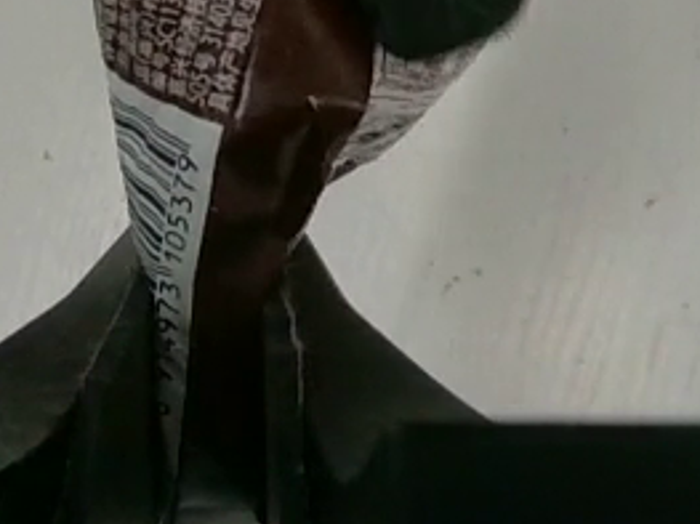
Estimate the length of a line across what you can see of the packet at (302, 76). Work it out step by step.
Real size: about 3.6 cm
Edge pixels: (112, 104), (476, 51)
Size in pixels = sqrt((476 - 112)^2 + (104 - 51)^2) = 368 px
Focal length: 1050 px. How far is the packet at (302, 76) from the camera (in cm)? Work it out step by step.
Distance from the camera = focal length * real size / size in pixels = 1050 * 3.6 / 368 = 10.3 cm
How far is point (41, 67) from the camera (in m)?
0.303
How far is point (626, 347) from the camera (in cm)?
26.9
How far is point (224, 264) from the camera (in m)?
0.109
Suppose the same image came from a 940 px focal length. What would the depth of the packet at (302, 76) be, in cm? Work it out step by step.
Distance from the camera = focal length * real size / size in pixels = 940 * 3.6 / 368 = 9.2 cm
